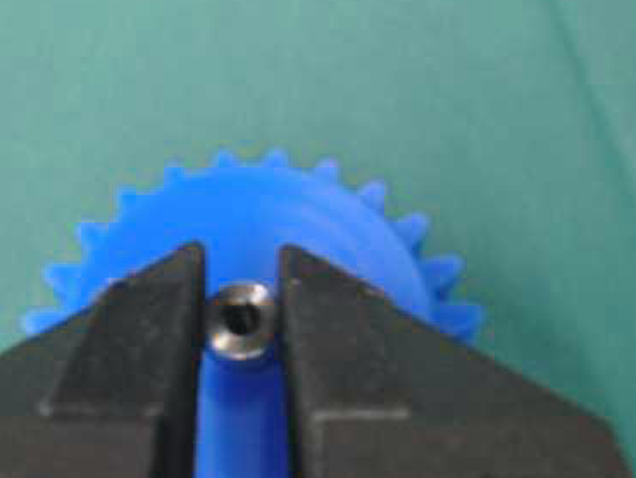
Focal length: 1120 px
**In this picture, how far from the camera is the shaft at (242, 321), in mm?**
Around 159 millimeters.

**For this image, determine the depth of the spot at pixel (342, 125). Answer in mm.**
About 239 millimeters.

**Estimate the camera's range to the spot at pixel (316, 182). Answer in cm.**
The camera is 18.2 centimeters from the spot at pixel (316, 182).

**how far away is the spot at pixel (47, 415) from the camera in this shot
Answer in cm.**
Roughly 9.4 centimeters from the viewpoint.

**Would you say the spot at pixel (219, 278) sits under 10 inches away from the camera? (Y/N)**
Y.

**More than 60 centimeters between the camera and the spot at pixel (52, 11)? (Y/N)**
N.

